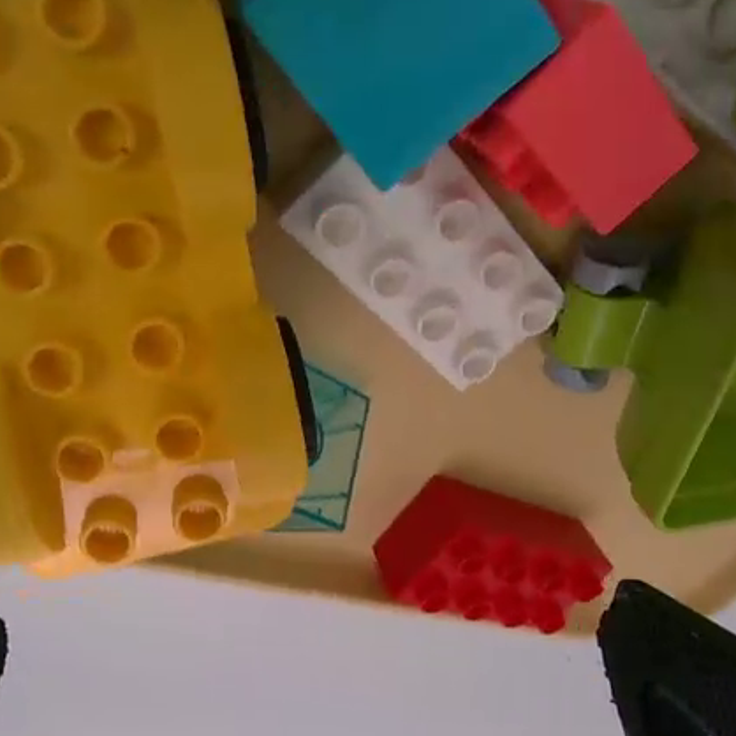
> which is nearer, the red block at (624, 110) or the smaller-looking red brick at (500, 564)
The red block is nearer.
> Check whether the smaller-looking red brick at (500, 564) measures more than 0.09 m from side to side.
nope
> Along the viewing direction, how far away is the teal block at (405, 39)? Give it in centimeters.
9.5 cm, roughly.
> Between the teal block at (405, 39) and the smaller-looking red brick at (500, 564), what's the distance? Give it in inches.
5.6 in
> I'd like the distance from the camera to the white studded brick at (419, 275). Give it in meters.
The camera is 0.138 m from the white studded brick at (419, 275).
